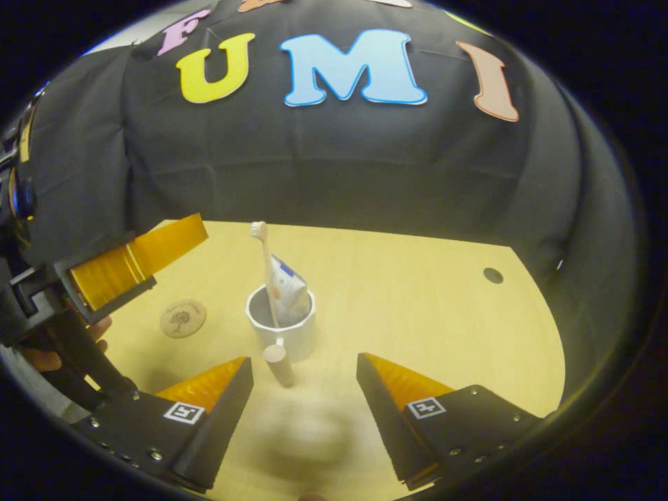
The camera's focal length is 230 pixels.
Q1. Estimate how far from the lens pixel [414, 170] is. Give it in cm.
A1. 50.4 cm.

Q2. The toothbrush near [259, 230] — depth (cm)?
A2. 21.2 cm.

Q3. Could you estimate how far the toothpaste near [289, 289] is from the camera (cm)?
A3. 18.7 cm.

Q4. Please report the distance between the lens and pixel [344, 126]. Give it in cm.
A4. 47.9 cm.

